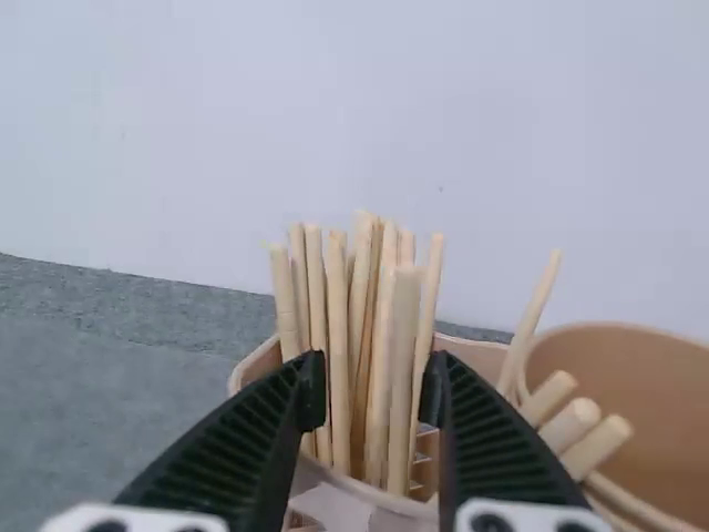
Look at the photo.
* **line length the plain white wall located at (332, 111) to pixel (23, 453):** 320 mm
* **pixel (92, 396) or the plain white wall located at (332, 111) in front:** pixel (92, 396)
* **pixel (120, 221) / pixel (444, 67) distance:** 319 mm
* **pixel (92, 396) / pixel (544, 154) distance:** 395 mm
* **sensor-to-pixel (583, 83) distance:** 413 mm
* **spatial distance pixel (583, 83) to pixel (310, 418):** 397 mm
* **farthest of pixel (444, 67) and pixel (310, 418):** pixel (444, 67)
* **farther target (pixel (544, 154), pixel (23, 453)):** pixel (544, 154)
